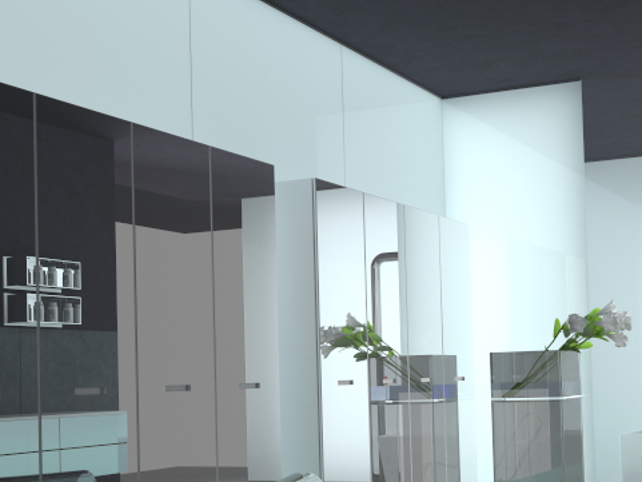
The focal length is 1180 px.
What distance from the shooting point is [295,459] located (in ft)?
24.0

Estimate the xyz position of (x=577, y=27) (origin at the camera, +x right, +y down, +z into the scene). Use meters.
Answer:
(1.84, -1.53, 8.55)

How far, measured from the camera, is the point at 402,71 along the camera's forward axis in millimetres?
9679

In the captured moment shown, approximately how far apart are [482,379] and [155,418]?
4.97m

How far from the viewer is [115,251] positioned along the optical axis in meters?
5.57

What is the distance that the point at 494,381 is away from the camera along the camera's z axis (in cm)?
929

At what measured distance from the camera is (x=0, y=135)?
16.3 feet

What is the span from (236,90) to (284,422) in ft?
6.86

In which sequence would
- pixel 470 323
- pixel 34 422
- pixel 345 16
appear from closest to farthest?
1. pixel 34 422
2. pixel 345 16
3. pixel 470 323

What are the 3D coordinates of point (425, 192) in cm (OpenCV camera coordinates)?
(89, -41, 1009)

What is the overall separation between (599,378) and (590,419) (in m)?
3.95

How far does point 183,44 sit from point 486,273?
13.8ft

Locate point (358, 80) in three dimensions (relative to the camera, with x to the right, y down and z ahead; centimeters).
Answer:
(29, -121, 906)

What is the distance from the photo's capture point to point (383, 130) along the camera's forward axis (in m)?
9.42

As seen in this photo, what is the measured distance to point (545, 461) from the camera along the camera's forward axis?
904cm

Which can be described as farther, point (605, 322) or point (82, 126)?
point (605, 322)

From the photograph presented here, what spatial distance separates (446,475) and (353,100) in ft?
9.67

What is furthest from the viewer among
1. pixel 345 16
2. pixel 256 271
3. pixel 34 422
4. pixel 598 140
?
pixel 598 140

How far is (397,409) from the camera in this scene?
8273mm

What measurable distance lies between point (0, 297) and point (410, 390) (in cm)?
421

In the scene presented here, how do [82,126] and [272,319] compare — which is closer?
[82,126]

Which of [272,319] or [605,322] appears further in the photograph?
[605,322]

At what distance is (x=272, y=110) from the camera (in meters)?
7.84
